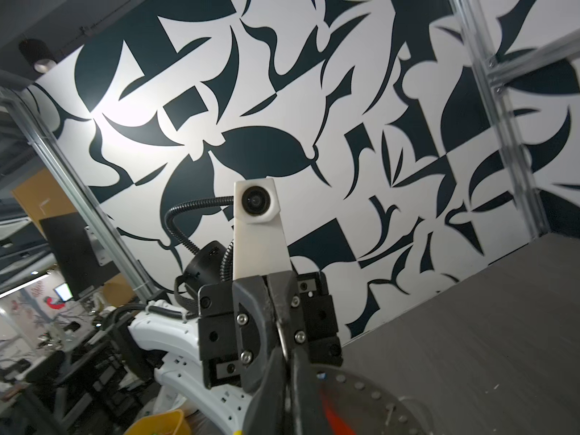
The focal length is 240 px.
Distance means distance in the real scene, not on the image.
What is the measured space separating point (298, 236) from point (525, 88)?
615 millimetres

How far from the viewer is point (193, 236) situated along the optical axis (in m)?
0.67

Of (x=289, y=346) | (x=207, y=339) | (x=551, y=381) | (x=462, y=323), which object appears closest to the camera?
(x=289, y=346)

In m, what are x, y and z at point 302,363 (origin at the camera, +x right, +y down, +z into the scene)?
(0.004, 0.046, 0.082)

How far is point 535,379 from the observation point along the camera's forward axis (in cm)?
39.2

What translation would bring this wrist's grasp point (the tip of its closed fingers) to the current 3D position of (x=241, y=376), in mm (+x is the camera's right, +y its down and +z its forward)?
(-29, 42, 58)

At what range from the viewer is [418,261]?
2.312 feet

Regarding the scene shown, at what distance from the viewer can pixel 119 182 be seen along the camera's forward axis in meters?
0.64

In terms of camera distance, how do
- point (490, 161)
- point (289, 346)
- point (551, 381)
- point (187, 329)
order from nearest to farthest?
point (289, 346), point (187, 329), point (551, 381), point (490, 161)

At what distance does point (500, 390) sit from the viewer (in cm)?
40.1

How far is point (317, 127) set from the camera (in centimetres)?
62.6

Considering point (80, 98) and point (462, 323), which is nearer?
point (462, 323)

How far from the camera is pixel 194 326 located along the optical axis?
1.179 ft

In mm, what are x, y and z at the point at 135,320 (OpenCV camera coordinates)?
(-263, 164, 409)

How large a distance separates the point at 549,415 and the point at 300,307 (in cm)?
45.7

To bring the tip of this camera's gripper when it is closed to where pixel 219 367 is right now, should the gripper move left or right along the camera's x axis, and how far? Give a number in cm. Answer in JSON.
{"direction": "left", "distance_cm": 4.8}

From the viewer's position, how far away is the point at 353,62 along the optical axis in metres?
0.60

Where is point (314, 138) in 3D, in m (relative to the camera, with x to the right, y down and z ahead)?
(0.060, -0.189, 0.630)

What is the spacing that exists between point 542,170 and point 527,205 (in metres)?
0.10

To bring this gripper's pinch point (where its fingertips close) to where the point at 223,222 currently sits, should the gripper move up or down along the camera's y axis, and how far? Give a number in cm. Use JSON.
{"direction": "up", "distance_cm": 3.8}

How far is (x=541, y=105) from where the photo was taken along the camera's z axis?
54.4cm

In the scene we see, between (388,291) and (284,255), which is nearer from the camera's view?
(284,255)

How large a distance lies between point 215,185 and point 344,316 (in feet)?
1.68

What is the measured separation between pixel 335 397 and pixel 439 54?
0.77m

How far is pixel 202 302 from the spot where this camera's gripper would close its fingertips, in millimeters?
101

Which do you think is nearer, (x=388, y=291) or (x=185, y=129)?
(x=185, y=129)
